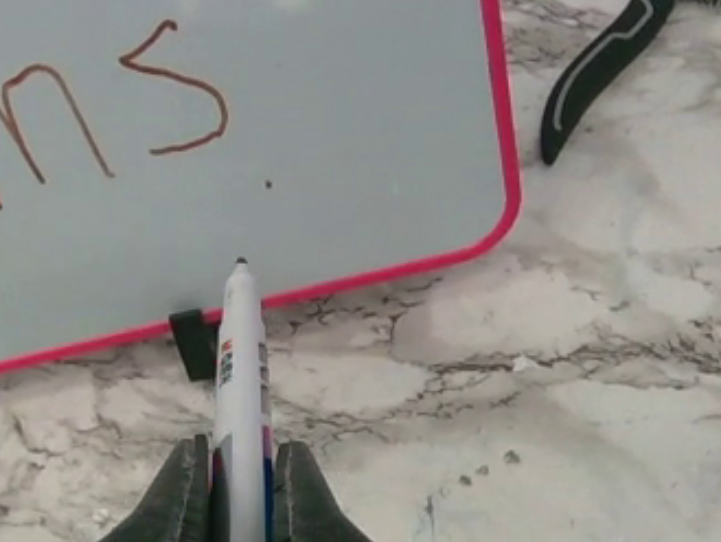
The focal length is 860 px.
Is it pixel (x=496, y=23) or pixel (x=93, y=409) that's farther from the camera?
=> Farther: pixel (x=93, y=409)
Pixel (x=605, y=227) or pixel (x=207, y=536), which one's closer?
=> The nearer one is pixel (x=207, y=536).
does the camera sit more than 60 cm from pixel (x=38, y=475)
=> No
What's the range from the camera to pixel (x=430, y=328)?
=> Somewhere near 35 cm.
What's the distance from my viewpoint to pixel (x=478, y=349)?
=> Around 34 cm.
If you measured straight from pixel (x=496, y=23) to pixel (x=478, y=349) with a ruler, what would you get?
=> They're about 12 cm apart.
